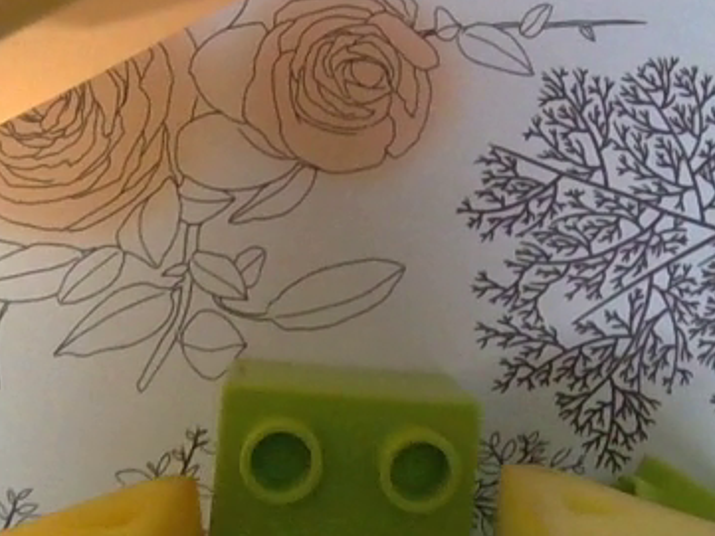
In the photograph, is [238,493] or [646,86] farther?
[646,86]

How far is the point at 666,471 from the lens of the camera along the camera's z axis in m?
0.113

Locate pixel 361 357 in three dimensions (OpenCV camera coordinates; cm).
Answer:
(0.0, 1.3, 11.2)

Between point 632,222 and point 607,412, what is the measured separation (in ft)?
0.093

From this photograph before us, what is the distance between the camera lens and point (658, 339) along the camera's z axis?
4.57 inches

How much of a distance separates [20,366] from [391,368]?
52 millimetres

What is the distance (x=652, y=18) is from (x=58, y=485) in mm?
110

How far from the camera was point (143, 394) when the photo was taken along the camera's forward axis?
4.31 inches

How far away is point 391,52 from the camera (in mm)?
111

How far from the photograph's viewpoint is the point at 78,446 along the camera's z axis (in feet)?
0.358

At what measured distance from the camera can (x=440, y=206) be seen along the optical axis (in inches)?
4.42

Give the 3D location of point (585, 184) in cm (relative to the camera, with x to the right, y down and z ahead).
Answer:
(3.3, -1.2, 11.4)

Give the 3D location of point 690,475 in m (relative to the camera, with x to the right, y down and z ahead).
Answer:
(0.049, 0.031, 0.117)

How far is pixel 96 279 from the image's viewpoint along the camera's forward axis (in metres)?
0.108

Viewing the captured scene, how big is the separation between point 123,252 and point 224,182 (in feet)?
0.057

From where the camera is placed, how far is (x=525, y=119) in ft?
0.370

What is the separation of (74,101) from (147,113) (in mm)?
10

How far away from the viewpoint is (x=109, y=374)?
109 mm

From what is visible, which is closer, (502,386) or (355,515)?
(355,515)

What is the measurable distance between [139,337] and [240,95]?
0.037 metres

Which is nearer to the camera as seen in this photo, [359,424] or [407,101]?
[359,424]
